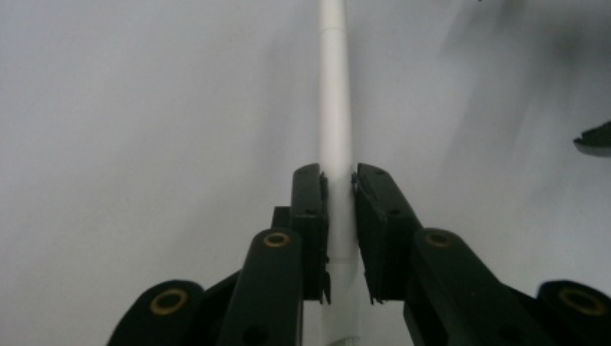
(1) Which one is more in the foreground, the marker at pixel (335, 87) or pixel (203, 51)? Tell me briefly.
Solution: The marker at pixel (335, 87), I think.
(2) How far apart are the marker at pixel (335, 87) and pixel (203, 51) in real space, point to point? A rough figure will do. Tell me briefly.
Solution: Around 106 millimetres, point to point.
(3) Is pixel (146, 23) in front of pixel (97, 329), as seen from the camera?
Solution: nope
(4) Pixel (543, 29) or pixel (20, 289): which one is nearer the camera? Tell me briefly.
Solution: Pixel (20, 289), I think.
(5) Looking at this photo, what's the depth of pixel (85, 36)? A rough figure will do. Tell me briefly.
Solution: The depth is 180 millimetres.
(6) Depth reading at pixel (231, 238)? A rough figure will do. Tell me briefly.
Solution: It's roughly 143 millimetres from the lens.
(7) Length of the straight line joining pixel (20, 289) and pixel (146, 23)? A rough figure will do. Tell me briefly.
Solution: 150 millimetres or so.
